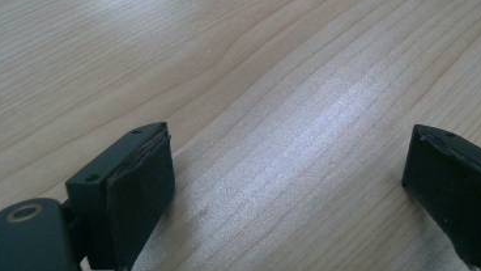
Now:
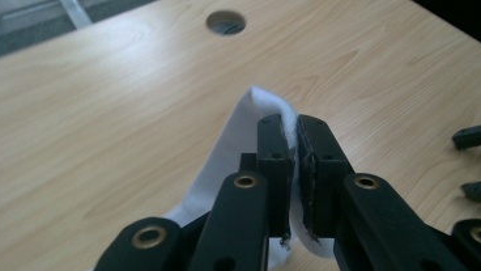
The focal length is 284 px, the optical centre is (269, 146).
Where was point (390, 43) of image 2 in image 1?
out of view
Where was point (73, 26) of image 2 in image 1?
out of view
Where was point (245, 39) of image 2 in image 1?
out of view
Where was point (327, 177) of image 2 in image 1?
on the gripper
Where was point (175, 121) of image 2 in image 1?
out of view
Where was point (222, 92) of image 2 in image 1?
out of view
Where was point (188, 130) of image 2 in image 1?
out of view
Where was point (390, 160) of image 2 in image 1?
out of view
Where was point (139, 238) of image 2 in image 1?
on the gripper
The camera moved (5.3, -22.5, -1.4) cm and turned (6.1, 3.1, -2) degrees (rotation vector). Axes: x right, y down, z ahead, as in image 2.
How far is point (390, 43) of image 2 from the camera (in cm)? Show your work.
In image 1: out of view, so can't triangulate
Estimated depth ≈ 35.5 cm
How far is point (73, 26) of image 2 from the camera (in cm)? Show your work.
In image 1: out of view, so can't triangulate
Estimated depth ≈ 116.7 cm
